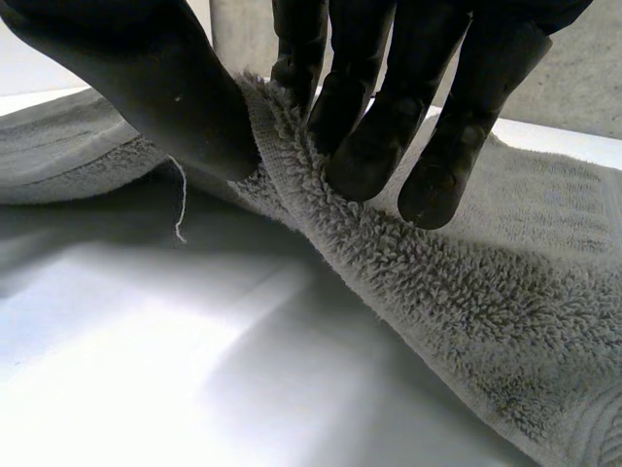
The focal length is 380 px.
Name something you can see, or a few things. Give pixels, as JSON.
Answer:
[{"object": "hem", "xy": [282, 147]}]

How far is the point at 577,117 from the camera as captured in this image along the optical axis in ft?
1.749

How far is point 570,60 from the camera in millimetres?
513

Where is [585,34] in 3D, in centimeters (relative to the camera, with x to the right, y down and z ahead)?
(36.2, -25.5, 49.4)

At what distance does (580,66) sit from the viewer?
0.510m

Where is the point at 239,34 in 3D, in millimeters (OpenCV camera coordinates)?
(-149, -429, 836)

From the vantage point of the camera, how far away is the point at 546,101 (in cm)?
54.7

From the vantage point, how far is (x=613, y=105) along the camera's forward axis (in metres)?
0.505

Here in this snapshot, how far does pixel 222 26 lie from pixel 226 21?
0.065ft

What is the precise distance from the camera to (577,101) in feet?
1.727

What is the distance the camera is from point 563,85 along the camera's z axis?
529mm

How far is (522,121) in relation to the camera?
57.4 cm

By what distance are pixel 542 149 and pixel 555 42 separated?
0.160 metres
